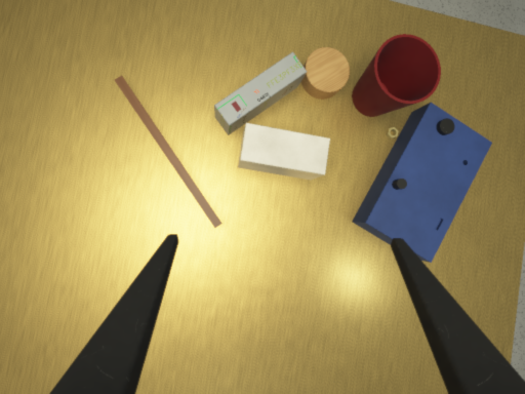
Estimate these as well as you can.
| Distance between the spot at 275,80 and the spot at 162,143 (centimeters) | 14.7 centimetres |
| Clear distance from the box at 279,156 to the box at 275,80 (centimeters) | 1.0 centimetres |
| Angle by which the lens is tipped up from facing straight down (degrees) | 8° |
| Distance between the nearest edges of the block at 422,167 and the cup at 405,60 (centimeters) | 2.6 centimetres |
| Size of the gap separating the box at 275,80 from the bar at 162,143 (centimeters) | 6.4 centimetres |
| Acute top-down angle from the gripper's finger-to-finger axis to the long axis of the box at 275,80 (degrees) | 38° |
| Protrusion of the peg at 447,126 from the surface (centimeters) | 0.7 centimetres |
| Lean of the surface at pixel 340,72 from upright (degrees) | 90° |
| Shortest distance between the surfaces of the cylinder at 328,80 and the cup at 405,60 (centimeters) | 1.3 centimetres |
